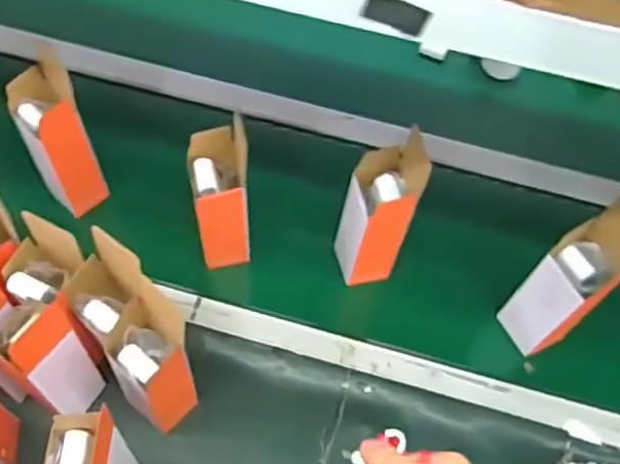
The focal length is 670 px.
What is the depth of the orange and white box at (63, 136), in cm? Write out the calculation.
Endpoints: (29, 66), (82, 218)
Physical span ≈ 20.1 cm
Apparent span = sqrt((82 - 29)^2 + (218 - 66)^2) = 161 px
Distance from the camera = focal length * physical span / apparent span = 670 * 20.1 / 161 = 83.6 cm
